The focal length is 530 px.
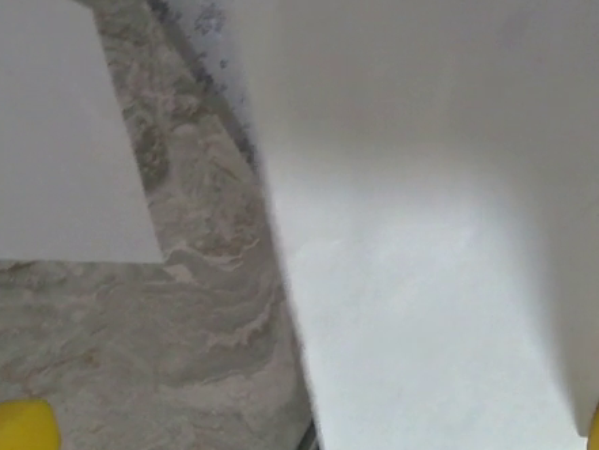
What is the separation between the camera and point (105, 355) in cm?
39.5

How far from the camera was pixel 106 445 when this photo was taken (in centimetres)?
36.4

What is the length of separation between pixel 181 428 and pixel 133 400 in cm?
4.8

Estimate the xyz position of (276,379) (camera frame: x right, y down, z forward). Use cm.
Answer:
(-2.3, 15.8, 54.3)

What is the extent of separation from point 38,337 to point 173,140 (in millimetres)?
285

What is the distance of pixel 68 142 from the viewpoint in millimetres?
463

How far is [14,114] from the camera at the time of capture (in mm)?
429

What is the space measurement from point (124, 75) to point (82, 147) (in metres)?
0.132

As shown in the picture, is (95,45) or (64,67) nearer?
(64,67)

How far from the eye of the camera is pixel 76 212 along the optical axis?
1.426 ft

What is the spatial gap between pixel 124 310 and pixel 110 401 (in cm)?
7.5

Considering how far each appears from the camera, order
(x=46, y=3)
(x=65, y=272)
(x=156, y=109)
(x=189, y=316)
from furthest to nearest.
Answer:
1. (x=156, y=109)
2. (x=46, y=3)
3. (x=189, y=316)
4. (x=65, y=272)

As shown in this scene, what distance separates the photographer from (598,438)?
89mm

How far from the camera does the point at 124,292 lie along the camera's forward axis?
1.435ft

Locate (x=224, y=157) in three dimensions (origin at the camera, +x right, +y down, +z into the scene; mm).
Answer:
(-92, -84, 662)

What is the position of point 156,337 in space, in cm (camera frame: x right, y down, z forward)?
(-11.8, 9.3, 44.3)

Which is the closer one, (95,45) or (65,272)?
(65,272)

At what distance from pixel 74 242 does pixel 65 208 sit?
0.029m

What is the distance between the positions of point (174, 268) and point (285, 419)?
0.186 meters

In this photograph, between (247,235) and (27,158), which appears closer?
(27,158)

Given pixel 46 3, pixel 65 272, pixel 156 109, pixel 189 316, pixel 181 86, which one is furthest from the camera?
pixel 181 86

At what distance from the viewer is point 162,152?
56.4 centimetres

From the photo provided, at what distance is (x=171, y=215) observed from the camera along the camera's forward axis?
1.739 ft
